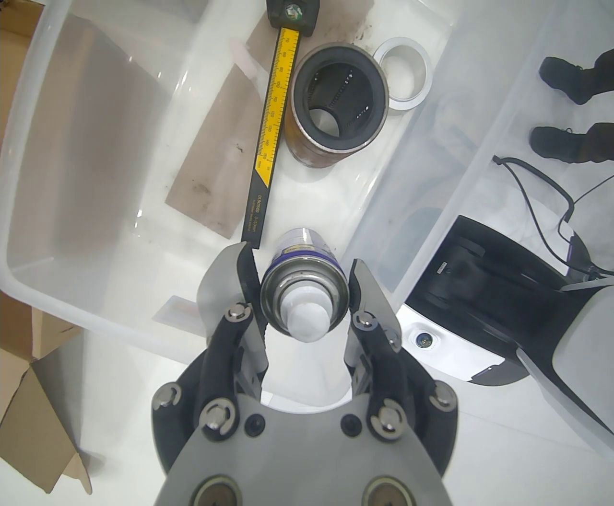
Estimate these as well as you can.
**the depth at the surface at (515, 450)? (in centimeters) Tell me briefly.**
It's 131.3 centimetres away.

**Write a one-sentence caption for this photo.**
A robotic gripper reaches for a white-capped can in a clear plastic bin that also holds a tape measure, a hollow cylinder and a white ring.

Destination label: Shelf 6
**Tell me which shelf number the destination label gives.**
The destination label gives shelf 6.

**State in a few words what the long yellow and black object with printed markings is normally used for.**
Measuring lengths

**How much farther from the viewer is the surface at (455, 188) than the surface at (362, 409)? (in centimeters) Tell me briefly.**
It's 4.4 centimetres deeper.

**Find the distance between the shiny white-capped metal can @ (304, 290) and the camera. (in centimeters) Tell me briefly.**
Roughly 10.4 centimetres from the viewpoint.

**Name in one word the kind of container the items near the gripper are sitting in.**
Bin

